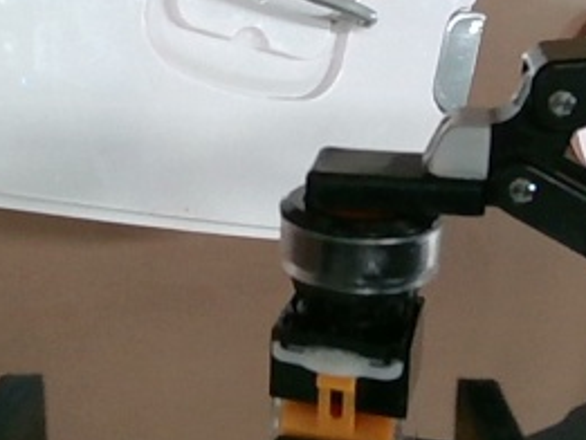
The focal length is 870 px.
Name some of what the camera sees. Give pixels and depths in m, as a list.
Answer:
- switch [342, 396]: 0.216 m

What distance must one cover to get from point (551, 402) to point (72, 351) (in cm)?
56.9

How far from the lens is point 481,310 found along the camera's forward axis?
0.838 m

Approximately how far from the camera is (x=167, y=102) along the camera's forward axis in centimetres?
39.9

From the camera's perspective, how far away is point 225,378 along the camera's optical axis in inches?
26.06

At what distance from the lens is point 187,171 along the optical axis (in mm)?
415

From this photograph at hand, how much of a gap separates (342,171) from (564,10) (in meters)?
0.706

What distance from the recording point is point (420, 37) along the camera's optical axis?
0.493 meters

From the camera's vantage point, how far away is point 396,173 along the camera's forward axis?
197mm

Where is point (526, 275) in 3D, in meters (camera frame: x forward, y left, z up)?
(0.873, -0.232, -0.053)

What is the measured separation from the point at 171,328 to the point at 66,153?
0.267m

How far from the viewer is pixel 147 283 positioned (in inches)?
23.59

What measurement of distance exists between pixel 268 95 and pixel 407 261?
25.5cm

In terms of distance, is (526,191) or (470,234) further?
(470,234)

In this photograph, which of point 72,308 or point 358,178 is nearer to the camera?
point 358,178

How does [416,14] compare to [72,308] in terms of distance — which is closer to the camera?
[416,14]

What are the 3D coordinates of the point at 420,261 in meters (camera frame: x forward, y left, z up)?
(0.197, -0.029, -0.009)

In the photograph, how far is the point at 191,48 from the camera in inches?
15.86
